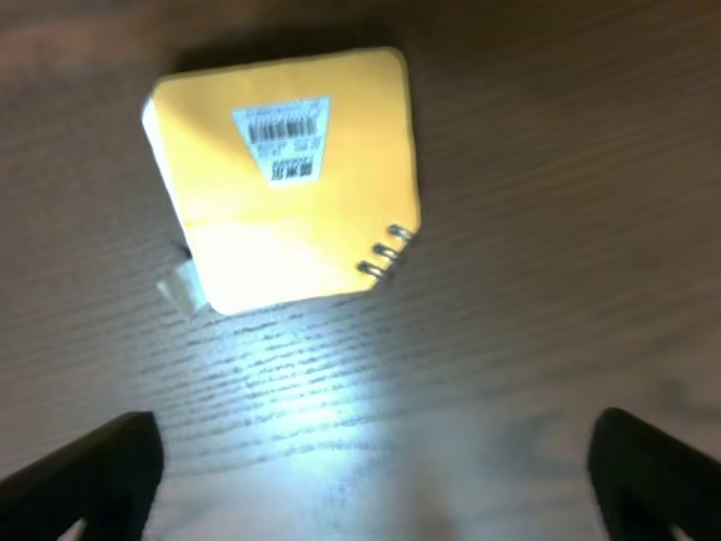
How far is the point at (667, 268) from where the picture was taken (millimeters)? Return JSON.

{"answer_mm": 201}

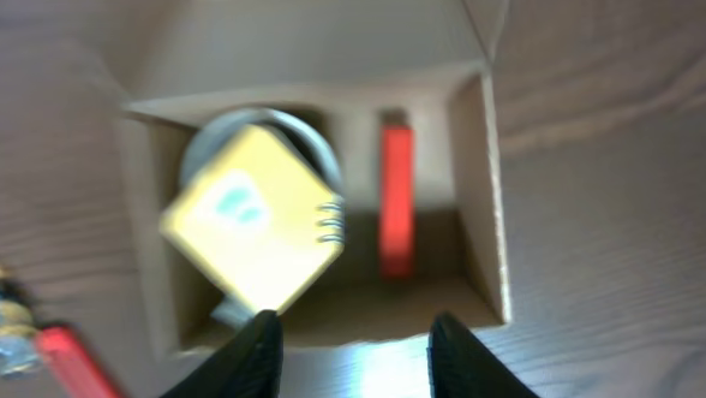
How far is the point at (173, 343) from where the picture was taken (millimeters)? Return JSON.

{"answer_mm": 220}

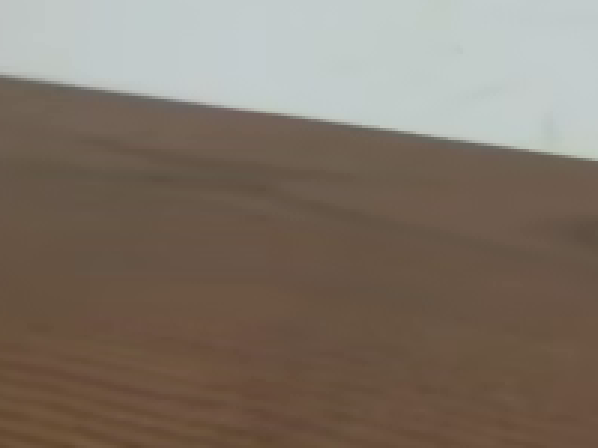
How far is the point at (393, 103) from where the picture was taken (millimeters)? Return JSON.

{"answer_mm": 647}

